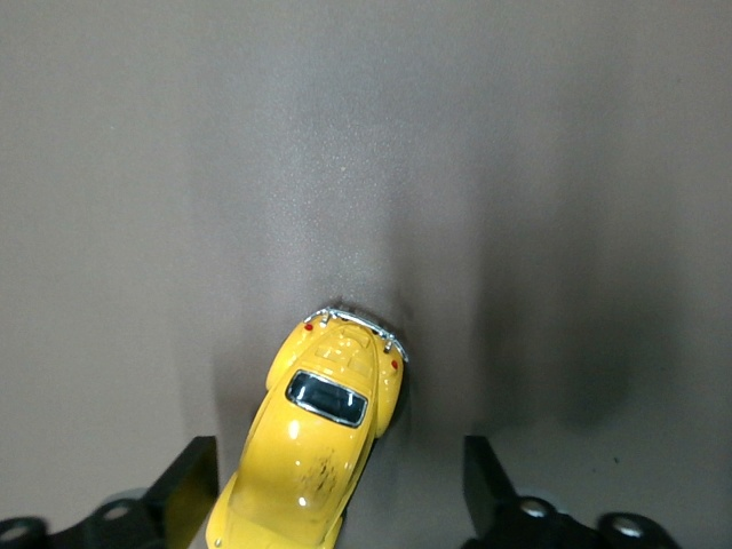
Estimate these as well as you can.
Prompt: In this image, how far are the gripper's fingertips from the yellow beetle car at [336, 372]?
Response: About 4.1 cm.

